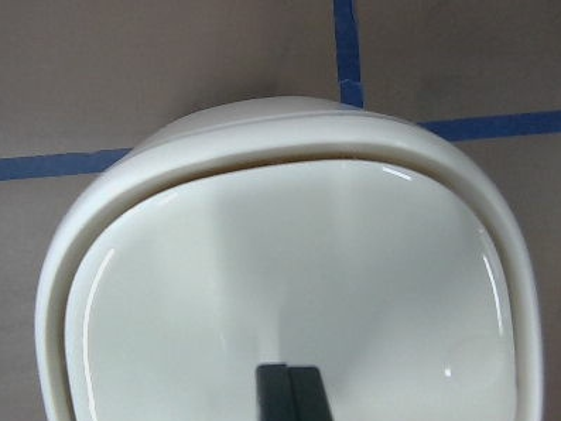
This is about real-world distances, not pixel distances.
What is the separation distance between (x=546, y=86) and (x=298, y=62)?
0.109 meters

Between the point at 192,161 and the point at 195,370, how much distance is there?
0.053 m

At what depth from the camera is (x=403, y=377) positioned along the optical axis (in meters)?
0.169

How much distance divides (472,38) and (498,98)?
0.094 ft

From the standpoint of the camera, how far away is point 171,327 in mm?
163

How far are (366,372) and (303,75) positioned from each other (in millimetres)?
150

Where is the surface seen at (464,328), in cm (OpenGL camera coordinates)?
(4.5, -2.9, -16.6)

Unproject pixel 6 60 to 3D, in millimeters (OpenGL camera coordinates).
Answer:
(-117, 64, -269)

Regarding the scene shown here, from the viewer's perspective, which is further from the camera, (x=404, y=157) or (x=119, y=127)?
(x=119, y=127)

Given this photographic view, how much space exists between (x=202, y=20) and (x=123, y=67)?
0.039m

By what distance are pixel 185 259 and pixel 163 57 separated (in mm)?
142

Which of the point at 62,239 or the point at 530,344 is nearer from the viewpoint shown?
the point at 62,239

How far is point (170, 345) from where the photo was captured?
0.164m

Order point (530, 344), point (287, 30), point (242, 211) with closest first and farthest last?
1. point (242, 211)
2. point (530, 344)
3. point (287, 30)

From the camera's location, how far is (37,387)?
0.309 m

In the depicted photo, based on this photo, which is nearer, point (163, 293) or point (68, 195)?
point (163, 293)

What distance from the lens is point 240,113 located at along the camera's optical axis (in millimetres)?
247

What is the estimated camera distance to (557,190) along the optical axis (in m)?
0.303

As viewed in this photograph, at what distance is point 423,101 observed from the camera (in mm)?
287

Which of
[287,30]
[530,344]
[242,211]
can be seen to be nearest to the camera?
[242,211]

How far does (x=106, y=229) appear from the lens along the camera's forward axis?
15.6 cm

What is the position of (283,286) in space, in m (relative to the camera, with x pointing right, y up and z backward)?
(0.001, -0.018, -0.161)

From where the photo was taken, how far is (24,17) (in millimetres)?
265
